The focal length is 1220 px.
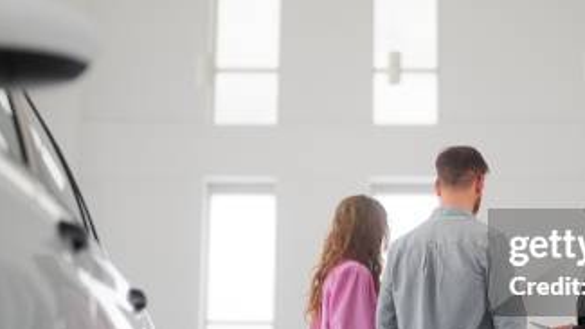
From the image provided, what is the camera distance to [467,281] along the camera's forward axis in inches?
129

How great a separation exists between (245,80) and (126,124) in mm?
1247

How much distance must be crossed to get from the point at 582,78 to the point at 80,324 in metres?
10.6

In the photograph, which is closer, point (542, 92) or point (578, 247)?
point (578, 247)

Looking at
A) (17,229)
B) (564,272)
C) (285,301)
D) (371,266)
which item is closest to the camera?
(17,229)

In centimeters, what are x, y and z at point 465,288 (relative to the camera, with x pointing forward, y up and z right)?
(328, -34, 47)

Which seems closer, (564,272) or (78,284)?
(78,284)

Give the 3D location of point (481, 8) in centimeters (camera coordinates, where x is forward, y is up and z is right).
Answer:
(1212, 157, 189)

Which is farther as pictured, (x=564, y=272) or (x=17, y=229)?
(x=564, y=272)

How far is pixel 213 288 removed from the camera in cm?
1183

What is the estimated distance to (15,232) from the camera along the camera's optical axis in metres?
1.52

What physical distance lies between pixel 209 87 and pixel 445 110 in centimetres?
232

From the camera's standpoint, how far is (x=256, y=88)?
1218 cm

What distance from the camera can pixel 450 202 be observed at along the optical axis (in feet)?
11.3

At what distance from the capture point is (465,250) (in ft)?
10.9

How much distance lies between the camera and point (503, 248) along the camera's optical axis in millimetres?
3321

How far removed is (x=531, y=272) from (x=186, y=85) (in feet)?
28.9

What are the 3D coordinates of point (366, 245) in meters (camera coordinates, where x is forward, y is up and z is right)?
(4.04, -0.27, 0.24)

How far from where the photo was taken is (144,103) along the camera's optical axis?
12.1 metres

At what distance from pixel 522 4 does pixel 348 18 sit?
5.77 feet

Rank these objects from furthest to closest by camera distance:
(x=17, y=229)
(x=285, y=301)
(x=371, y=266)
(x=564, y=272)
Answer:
(x=285, y=301)
(x=371, y=266)
(x=564, y=272)
(x=17, y=229)

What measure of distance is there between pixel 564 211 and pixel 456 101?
152cm

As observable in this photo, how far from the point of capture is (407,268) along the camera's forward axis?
339 cm
